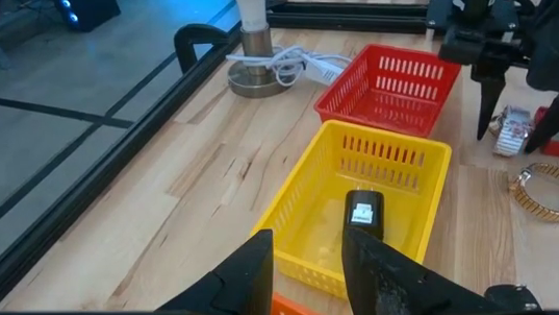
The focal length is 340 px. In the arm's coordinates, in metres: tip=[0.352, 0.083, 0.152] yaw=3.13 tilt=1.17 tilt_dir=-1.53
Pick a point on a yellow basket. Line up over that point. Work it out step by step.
Yellow basket: at (332, 250)
Where the gripper would land: below the image
Offset right in the image: about 0.015 m
Offset up in the image: about 0.104 m
Image right, in the arm's axes = (cos(yaw), sin(yaw)) = (cos(3.13), sin(3.13)) = (-1.000, 0.012)
Image up, in the arm's axes = (-sin(yaw), cos(yaw)) = (-0.012, -1.000)
Move = offset right * image right + offset up * image up = 0.015 * (-1.000, 0.012) + 0.104 * (-0.012, -1.000) = (-0.016, -0.104) m
Goal = tip + move = (0.352, 0.083) + (-0.016, -0.104) = (0.336, -0.021) m
Distance to move = sqrt((-0.016)^2 + (-0.104)^2) = 0.105 m
Lined up before moving (within 0.02 m)? 0.105 >= 0.02, so no
